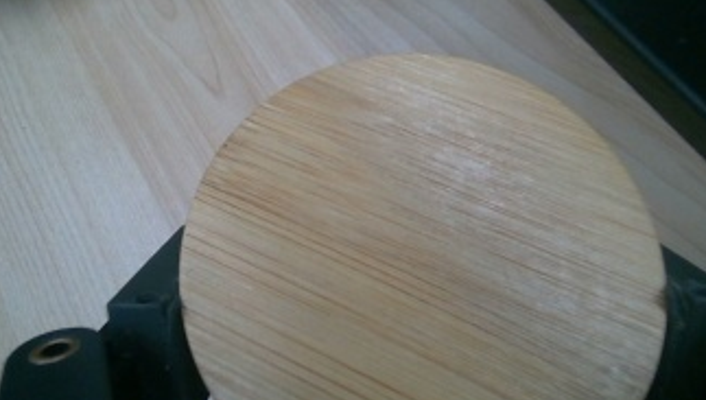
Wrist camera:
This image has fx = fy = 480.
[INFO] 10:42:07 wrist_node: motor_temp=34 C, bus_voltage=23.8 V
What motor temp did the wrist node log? The wrist node logged a motor temp of 34 C.
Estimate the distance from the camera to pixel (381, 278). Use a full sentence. From where the picture was taken, pixel (381, 278) is about 2.3 inches away.
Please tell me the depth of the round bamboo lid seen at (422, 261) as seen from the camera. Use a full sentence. In camera coordinates, the round bamboo lid seen at (422, 261) has a depth of 2.4 inches.
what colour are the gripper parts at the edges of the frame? They're very dark, close to black.
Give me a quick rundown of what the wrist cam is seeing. A round, flat wooden disc with visible grain fills most of the frame, between dark gripper parts at the lower left and right. Behind it is a pale wood-look surface, with something black in the top right corner.
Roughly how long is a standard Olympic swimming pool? An Olympic pool is 50 metres long.
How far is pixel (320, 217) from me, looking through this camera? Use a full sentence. The camera's distance to pixel (320, 217) comes out to 2.5 inches.
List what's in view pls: A round wooden disc, dark gripper parts, a light wood-grain surface and a dark object in the top right corner.
